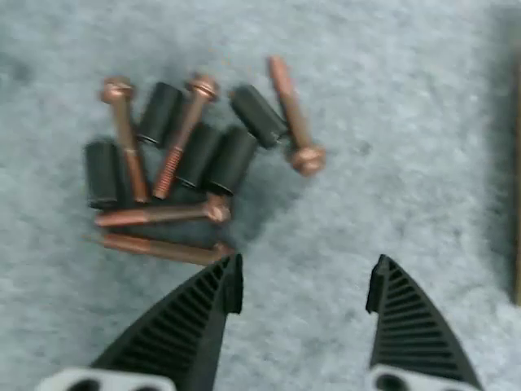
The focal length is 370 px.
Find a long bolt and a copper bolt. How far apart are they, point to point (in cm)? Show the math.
Long bolt: at (214, 209), depth ≈ 18.9 cm
Copper bolt: at (308, 158), depth ≈ 19.2 cm
Offset in the image plane ≈ 5.5 cm
Depth offset = 19.2 - 18.9 = 0.3 cm
Distance = √(offset in the image plane² + depth offset²) = √(5.5² + 0.3²) = 5.5 cm
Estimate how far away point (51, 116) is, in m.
0.219
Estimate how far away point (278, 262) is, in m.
0.194
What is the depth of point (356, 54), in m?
0.220
